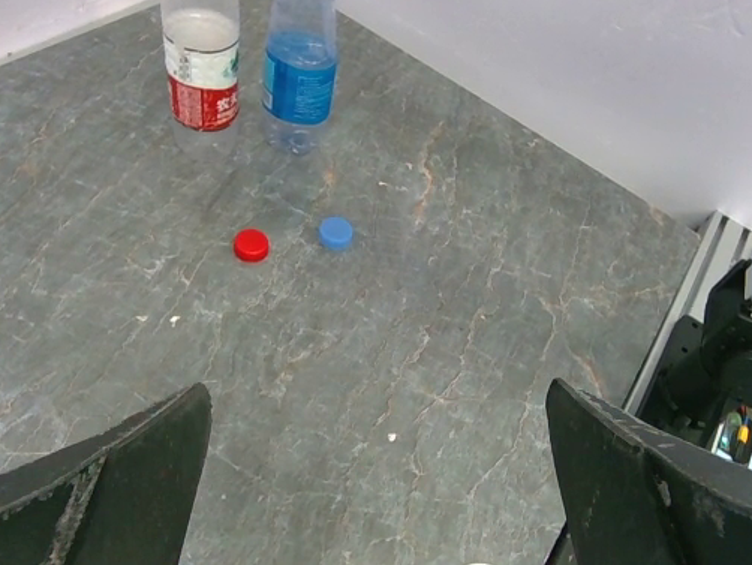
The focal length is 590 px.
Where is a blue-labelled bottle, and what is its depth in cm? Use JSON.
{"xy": [301, 44], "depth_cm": 52.7}
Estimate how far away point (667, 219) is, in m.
0.709
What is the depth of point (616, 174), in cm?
78.1
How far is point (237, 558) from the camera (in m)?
0.398
